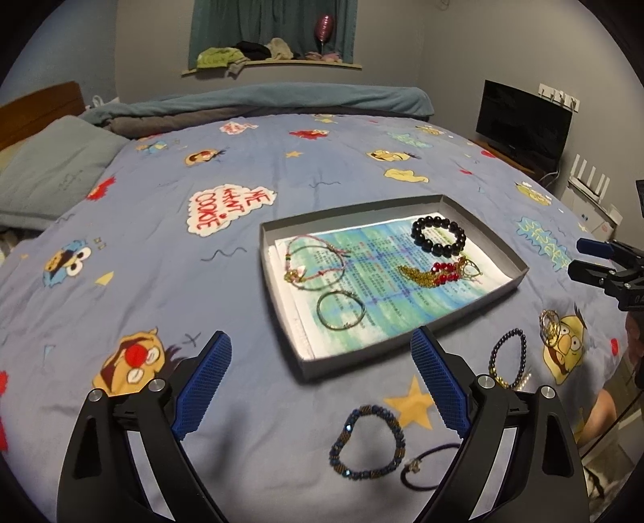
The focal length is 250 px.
Guess how far pixel x=416, y=225 is from the lens.
Approx. 33.3 centimetres.
From the camera, how far is the grey tray at x=519, y=274?
Approx. 22.4 centimetres.
What is the depth value of pixel x=298, y=417?
Approx. 16.0 centimetres.
What is the distance between the camera and pixel x=376, y=404?
Approx. 16.9 centimetres.
